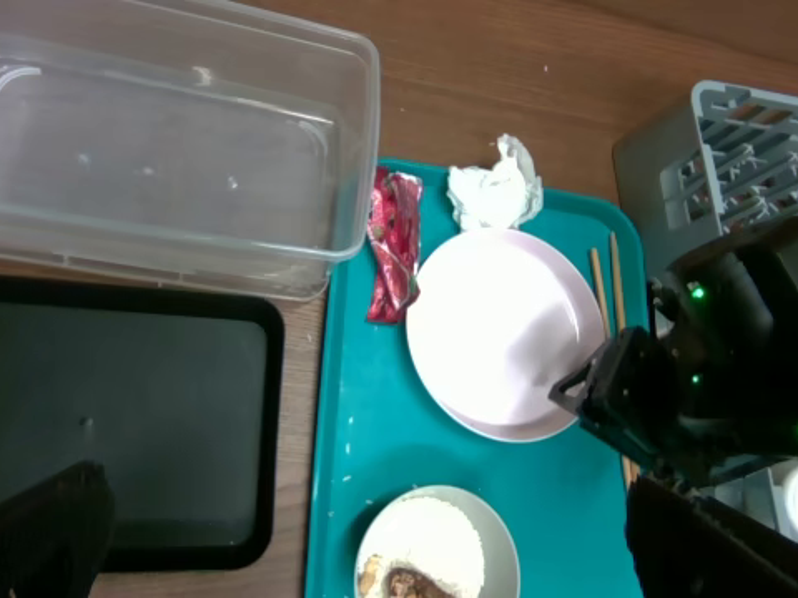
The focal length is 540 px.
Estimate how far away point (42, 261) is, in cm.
39.5
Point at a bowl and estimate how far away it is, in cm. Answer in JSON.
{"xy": [506, 324], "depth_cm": 48.0}
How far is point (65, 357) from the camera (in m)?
0.39
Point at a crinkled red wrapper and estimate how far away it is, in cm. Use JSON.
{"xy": [398, 188], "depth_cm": 46.6}
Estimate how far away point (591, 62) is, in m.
0.60
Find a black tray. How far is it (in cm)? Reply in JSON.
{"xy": [25, 374], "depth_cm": 38.1}
